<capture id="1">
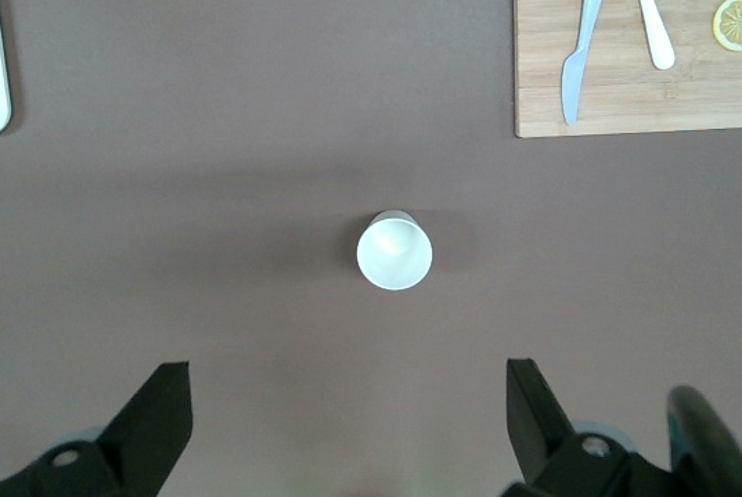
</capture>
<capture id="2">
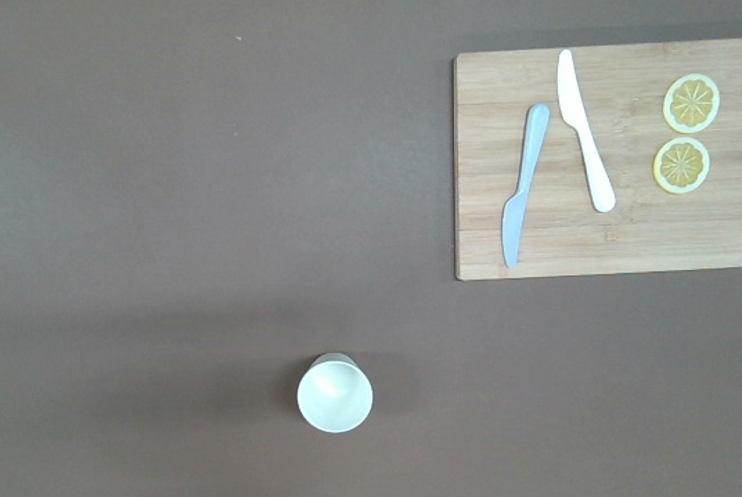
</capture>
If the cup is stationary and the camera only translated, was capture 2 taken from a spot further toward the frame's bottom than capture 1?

No

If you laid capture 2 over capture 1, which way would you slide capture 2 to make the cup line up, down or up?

Up

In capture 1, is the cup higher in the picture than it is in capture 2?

Yes

